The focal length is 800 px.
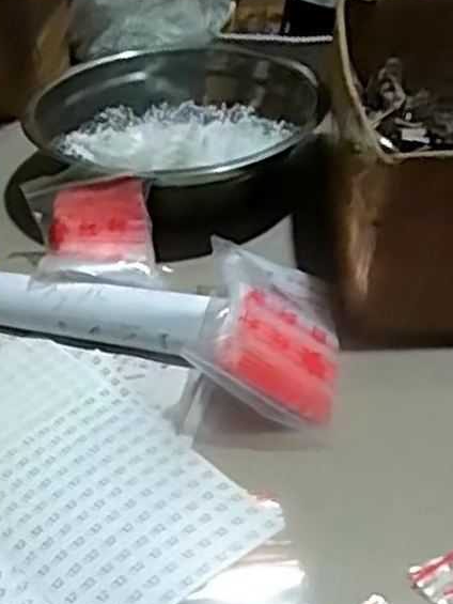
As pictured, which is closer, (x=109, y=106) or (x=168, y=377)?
(x=168, y=377)

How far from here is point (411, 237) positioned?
0.52 m

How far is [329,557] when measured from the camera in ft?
1.34

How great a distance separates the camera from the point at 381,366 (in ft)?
1.78

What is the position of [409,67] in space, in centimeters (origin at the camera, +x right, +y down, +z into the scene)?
(15.4, -19.5, 76.3)

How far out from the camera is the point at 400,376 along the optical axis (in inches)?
21.12

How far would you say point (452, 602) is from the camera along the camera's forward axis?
38.7cm

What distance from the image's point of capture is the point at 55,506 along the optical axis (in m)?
0.42

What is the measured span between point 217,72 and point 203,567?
0.47 meters

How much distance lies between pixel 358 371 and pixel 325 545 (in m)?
0.15

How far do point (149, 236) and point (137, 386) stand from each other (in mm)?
138

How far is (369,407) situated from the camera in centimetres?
50.9

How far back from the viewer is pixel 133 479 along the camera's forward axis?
43.6cm

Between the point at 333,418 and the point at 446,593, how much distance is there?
0.14m

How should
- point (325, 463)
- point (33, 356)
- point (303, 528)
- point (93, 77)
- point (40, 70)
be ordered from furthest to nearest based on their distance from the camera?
point (40, 70), point (93, 77), point (33, 356), point (325, 463), point (303, 528)

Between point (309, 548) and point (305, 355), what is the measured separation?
0.430 ft

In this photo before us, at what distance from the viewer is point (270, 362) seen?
484mm

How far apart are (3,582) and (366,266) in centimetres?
30.1

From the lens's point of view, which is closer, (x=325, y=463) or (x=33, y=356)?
(x=325, y=463)

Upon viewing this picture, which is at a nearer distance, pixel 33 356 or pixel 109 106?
pixel 33 356

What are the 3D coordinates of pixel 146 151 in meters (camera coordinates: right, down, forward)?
(-0.068, -0.122, 0.695)

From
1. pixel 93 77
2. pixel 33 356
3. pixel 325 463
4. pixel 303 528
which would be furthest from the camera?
pixel 93 77

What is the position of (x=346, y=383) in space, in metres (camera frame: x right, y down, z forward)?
(0.077, 0.054, 0.526)
